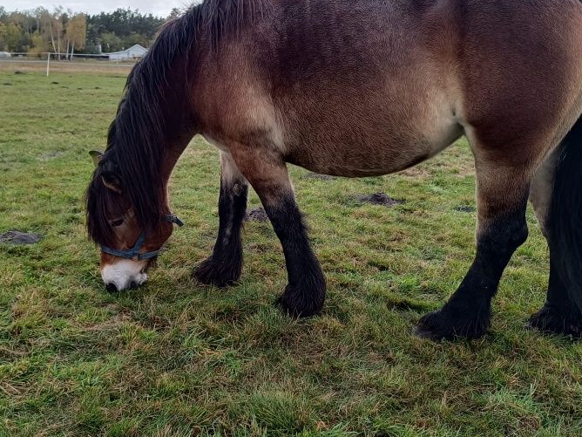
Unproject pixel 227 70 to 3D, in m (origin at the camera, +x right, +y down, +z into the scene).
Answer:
(-0.42, -0.97, 3.16)

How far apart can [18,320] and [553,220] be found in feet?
11.8

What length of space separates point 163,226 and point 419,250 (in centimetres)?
253

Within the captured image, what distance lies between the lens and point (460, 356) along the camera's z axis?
9.70 ft

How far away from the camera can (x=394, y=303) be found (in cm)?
366

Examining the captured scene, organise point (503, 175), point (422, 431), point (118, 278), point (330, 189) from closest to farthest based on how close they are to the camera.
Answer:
1. point (422, 431)
2. point (503, 175)
3. point (118, 278)
4. point (330, 189)

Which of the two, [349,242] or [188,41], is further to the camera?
[349,242]

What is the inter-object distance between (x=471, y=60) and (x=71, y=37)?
238 ft

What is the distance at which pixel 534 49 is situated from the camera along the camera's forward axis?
9.15ft

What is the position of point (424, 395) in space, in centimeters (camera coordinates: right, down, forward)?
(71, 95, 256)

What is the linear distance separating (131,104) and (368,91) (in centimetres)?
167

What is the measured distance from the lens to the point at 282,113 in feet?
10.3

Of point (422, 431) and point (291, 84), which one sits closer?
point (422, 431)

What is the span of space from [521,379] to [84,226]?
422 centimetres

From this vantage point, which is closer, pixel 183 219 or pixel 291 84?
pixel 291 84

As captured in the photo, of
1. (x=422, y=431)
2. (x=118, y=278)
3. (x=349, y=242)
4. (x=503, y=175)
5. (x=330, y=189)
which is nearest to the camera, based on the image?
(x=422, y=431)

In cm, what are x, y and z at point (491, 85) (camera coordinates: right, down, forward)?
(111, -74, 280)

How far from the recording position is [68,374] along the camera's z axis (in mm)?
2556

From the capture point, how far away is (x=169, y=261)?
14.0 ft

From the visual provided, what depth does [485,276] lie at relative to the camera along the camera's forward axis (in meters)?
3.15

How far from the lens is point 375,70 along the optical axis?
295 centimetres

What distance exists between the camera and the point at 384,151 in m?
3.11

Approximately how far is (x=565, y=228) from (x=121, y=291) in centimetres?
312
